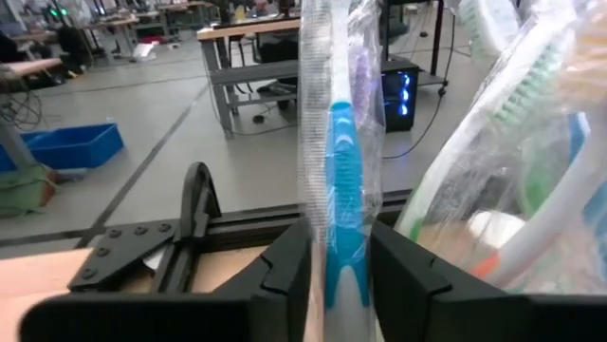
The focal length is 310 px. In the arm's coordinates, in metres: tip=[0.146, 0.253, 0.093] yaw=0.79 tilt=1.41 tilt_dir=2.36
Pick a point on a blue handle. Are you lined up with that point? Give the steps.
Blue handle: at (341, 161)
Going straight down, the gripper lands at: (334, 227)
Offset right in the picture ≈ 0.002 m
Offset up in the picture ≈ -0.001 m
Picture right, in the arm's axes = (cos(yaw), sin(yaw)) = (cos(0.79), sin(0.79)) = (0.704, 0.710)
Picture up, in the arm's axes = (-sin(yaw), cos(yaw)) = (-0.710, 0.704)
Move = offset right × picture right + offset up × picture up = 0.002 × (0.704, 0.710) + (-0.001) × (-0.710, 0.704) = (0.002, 0.001) m
New position = tip + move = (0.146, 0.253) + (0.002, 0.001) = (0.148, 0.254) m
Length of the move = √(0.002² + 0.001²) = 0.002 m
Lined up (within 0.02 m)? 0.002 < 0.02, so yes
